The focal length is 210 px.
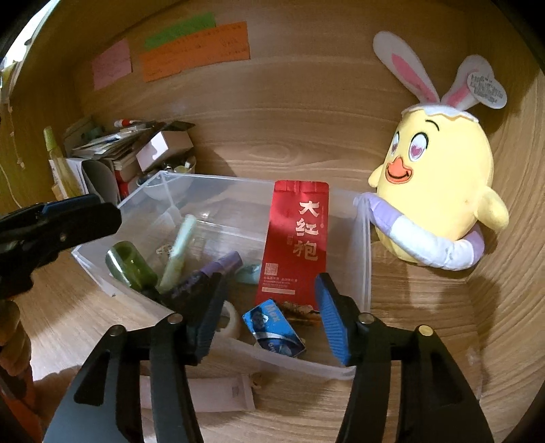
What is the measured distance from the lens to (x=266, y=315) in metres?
0.149

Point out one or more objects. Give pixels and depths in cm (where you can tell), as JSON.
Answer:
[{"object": "blue packet", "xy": [274, 329], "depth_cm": 14.3}, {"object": "yellow plush chick", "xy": [439, 191], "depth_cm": 13.2}, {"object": "red pouch", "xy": [296, 242], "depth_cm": 18.3}, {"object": "clear bin", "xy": [364, 245]}, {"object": "table", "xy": [395, 392]}]

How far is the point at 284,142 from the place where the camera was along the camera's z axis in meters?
0.299

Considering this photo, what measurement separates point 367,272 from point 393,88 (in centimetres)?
24.6

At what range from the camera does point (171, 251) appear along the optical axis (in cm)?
21.2

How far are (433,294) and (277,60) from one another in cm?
34.7

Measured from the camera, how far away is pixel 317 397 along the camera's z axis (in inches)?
4.67

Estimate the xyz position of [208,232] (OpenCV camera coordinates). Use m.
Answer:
(-0.080, 0.009, 0.271)

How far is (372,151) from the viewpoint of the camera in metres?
0.268

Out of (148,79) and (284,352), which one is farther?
(148,79)

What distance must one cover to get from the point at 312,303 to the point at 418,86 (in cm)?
26.2

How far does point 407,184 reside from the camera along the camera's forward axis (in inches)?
6.28

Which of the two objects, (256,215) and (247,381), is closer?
(247,381)

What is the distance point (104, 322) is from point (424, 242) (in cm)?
32.7

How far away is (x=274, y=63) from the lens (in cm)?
22.3

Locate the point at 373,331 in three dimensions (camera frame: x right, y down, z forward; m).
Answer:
(0.040, 0.040, 0.066)

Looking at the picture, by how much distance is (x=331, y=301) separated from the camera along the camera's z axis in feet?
0.294

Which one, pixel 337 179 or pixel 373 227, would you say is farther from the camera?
pixel 337 179
